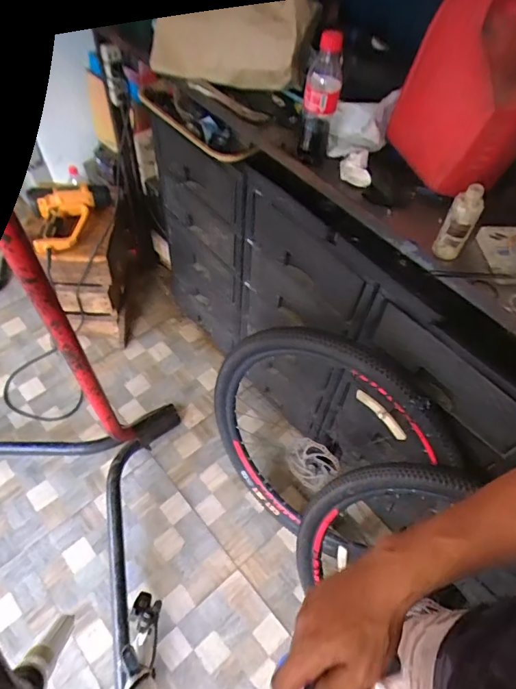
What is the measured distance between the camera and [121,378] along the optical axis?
5.049 feet

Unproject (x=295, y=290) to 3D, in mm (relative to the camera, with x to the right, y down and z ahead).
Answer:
(84, -120, 1021)

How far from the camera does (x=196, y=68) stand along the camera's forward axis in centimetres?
86.4

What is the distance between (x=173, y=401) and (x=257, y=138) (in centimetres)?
88.6

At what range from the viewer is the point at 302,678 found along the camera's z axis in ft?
1.25

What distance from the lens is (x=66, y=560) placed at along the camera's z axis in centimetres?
120.8

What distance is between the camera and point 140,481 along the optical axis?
1.34 m

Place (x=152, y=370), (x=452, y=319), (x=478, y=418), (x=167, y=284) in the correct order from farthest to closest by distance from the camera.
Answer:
1. (x=167, y=284)
2. (x=152, y=370)
3. (x=478, y=418)
4. (x=452, y=319)

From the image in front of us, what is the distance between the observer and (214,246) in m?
1.24

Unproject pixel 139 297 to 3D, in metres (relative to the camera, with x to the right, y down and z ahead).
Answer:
(-0.435, -0.172, 1.695)

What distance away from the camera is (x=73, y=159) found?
5.896ft

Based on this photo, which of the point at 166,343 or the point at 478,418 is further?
the point at 166,343

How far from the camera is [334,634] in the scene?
370mm

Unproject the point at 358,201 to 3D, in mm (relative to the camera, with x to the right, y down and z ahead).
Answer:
(161, -228, 739)

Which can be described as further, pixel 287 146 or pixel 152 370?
pixel 152 370

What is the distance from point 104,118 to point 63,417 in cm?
104.4

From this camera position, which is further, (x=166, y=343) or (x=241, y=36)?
(x=166, y=343)

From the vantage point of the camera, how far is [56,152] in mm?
1788

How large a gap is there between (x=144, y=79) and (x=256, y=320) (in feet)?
2.25

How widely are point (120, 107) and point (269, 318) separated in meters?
0.71

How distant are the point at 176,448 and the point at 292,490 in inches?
14.73

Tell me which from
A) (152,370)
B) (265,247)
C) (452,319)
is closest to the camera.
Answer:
(452,319)

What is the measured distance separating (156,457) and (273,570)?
0.47 meters
